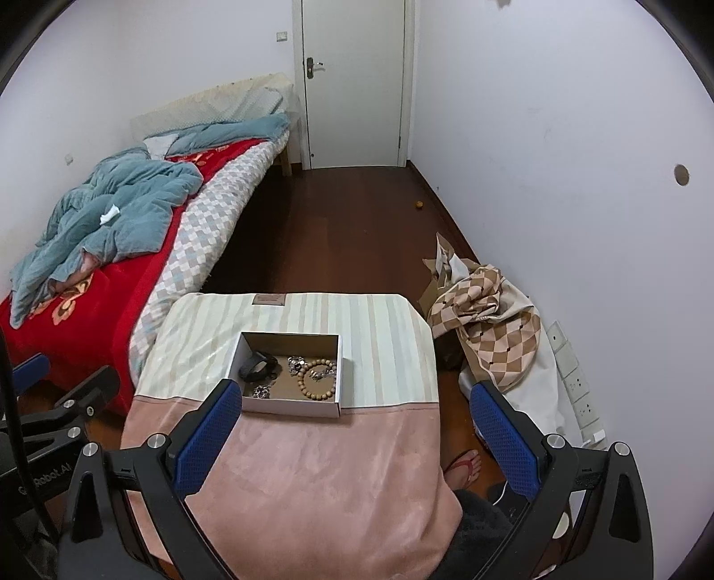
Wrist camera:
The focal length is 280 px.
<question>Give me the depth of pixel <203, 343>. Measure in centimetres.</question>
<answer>51.2</answer>
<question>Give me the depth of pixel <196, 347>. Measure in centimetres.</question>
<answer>50.6</answer>
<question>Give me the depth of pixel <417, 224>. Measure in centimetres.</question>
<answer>164.6</answer>
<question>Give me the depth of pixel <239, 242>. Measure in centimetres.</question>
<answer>152.4</answer>
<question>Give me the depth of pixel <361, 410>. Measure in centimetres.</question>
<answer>43.5</answer>
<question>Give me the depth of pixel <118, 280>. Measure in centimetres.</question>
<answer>56.8</answer>
